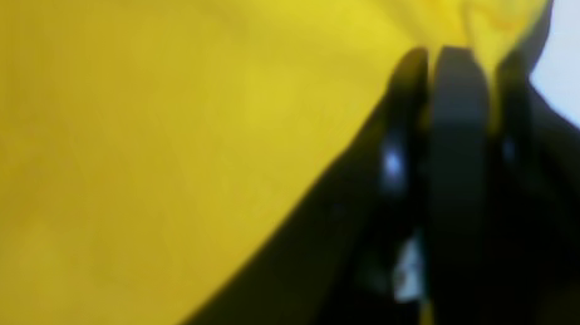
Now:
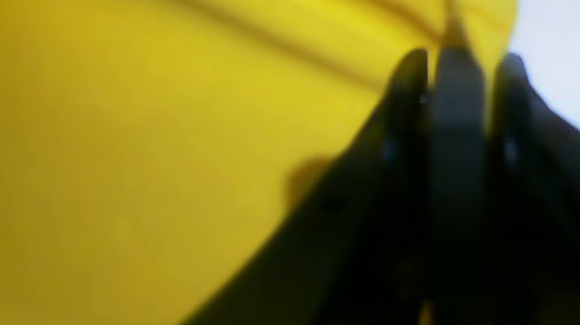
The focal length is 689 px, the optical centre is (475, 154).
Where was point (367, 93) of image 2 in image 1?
[360, 74]
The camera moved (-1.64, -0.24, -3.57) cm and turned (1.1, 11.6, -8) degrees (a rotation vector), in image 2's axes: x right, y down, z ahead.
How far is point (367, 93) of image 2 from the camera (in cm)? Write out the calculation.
Match in image 1: (360, 74)
Lens distortion: small
Without the rotation = (360, 74) rotated by (-1.1, -11.6, 8) degrees = (223, 57)
Parallax in x = 223 - 367 = -144 px
Pixels from centre = 223 - 475 = -252 px
Depth = (focal length · move right - pixels from centre · move ahead) / parallax = (689 · (-1.64) - (-252) · (-3.57)) / (-144) = (-1129.96 - 899.64) / (-144) = -2029.6 / (-144) = 14.1 cm
